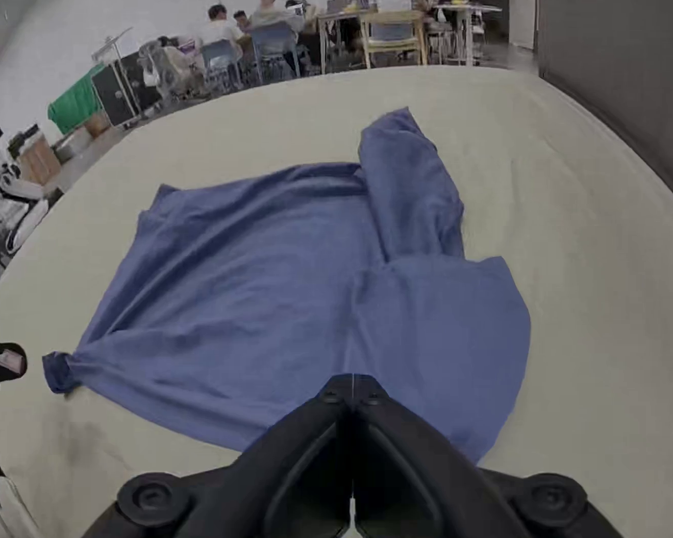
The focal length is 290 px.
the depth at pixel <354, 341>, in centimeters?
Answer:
roughly 25.4cm
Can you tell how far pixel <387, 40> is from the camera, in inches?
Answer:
roughly 78.7in
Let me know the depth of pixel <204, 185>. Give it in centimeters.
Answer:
roughly 52.5cm
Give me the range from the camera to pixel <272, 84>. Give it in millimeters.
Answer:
roughly 1040mm
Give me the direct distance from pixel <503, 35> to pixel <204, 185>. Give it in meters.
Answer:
roughly 7.282m
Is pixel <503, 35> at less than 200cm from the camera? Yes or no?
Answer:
no
